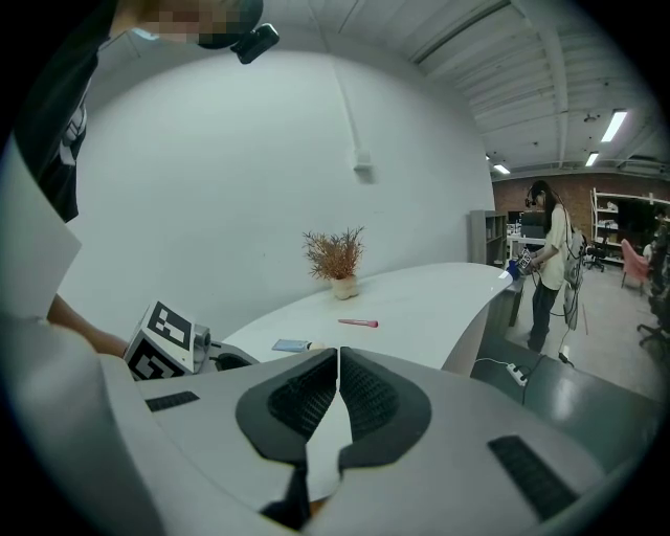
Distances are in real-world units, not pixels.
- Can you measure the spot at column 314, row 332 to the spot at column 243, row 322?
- 400mm
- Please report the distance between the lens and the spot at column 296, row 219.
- 641mm
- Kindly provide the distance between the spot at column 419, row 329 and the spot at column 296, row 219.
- 597mm
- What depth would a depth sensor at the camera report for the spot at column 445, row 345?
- 274mm
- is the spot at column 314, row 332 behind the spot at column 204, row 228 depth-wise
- No
